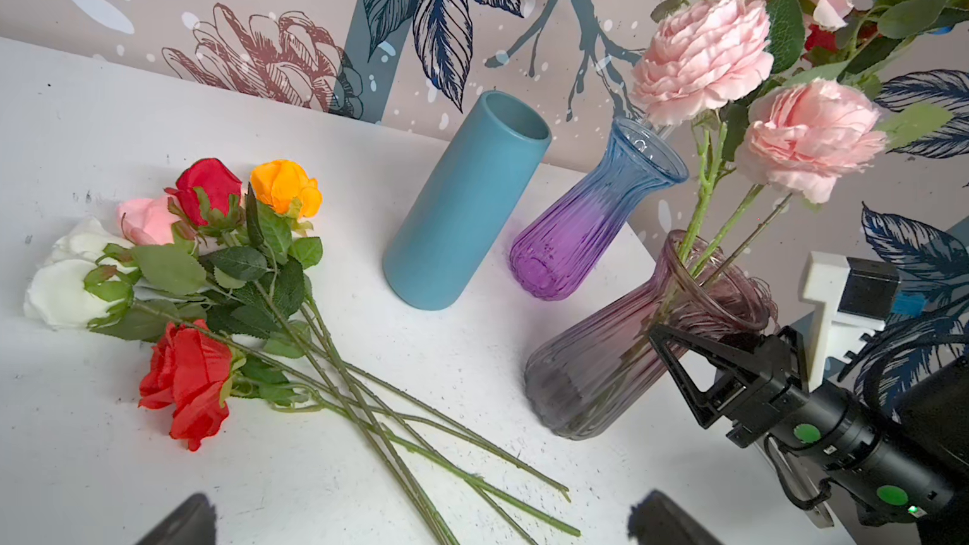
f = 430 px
### Suppose a caption reads 'the big pink flower seen at (706, 61) appears on the right side of the teal vase'. Is the caption correct?
yes

### If a robot asked for the item further right, in the camera's view, chose wrongly, which did it take, the red rose seen at (188, 369) or the big pink flower seen at (706, 61)?
the red rose

### After a vertical cut through the gripper's center, which piece, left or right, should I keep to hold on to the teal vase?
right

### I want to add a text label beside the red rose seen at (188, 369) on its side facing the gripper. Should it go to the right or left of the red rose seen at (188, 369)?
right

